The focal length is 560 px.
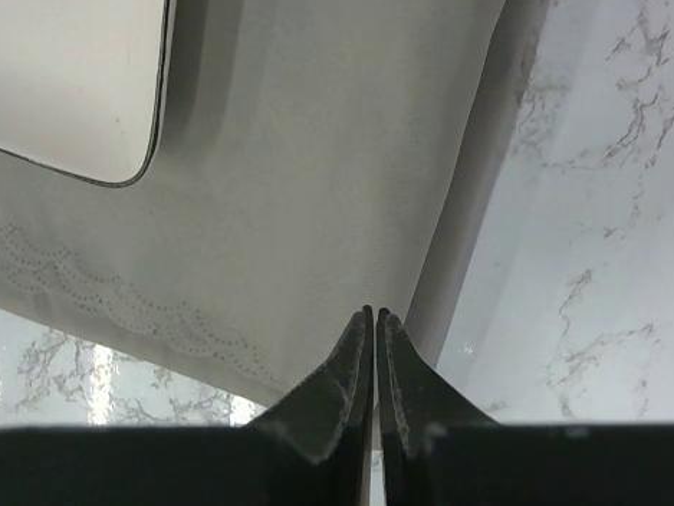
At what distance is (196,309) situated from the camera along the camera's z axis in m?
0.267

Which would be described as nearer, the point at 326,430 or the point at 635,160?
the point at 326,430

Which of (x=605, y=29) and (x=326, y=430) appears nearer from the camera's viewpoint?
(x=326, y=430)

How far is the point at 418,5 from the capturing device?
19.0cm

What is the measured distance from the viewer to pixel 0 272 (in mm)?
302

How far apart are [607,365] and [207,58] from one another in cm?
20.0

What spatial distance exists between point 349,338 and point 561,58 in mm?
128

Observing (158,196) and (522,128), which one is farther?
(158,196)

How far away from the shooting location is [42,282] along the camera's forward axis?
0.294 meters

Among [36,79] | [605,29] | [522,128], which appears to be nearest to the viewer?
[605,29]

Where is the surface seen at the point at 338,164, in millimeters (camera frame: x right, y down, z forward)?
(1, -35, 220)

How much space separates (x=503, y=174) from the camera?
0.205 meters

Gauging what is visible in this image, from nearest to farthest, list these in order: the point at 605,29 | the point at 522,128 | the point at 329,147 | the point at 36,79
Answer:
the point at 605,29 → the point at 522,128 → the point at 329,147 → the point at 36,79

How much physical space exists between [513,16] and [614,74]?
0.039 meters

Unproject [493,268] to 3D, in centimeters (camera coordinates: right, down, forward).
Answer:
(6.2, 0.6, 21.9)

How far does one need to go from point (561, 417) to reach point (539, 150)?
114 millimetres

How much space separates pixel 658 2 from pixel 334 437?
0.175 m

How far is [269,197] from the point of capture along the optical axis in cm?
23.6

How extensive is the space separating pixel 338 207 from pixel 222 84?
0.067m

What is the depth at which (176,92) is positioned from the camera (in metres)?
0.235

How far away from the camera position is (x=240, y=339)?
26.3 cm

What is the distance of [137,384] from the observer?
0.313 m

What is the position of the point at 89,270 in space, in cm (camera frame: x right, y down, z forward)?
(-11.9, 0.9, 28.0)
